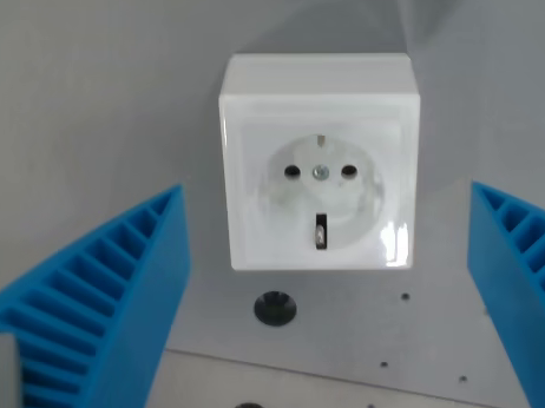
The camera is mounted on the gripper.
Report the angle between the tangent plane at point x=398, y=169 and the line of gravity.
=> about 87°
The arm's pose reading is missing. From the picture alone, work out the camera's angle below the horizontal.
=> about 63°
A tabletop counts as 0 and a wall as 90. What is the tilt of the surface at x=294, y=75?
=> about 89°
